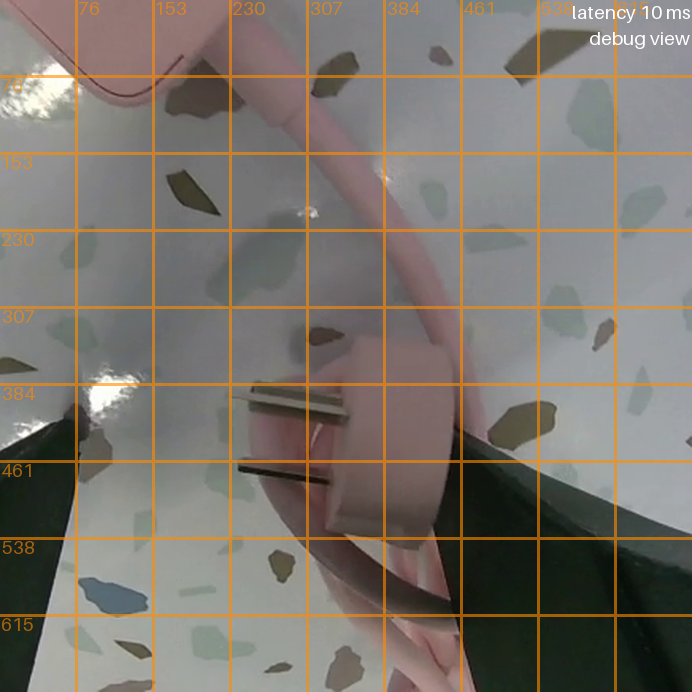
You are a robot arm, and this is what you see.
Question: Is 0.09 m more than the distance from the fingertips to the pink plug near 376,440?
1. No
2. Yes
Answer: 2

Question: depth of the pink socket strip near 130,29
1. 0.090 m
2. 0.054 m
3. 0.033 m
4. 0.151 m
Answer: 1

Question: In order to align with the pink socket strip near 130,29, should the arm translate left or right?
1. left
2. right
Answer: 1

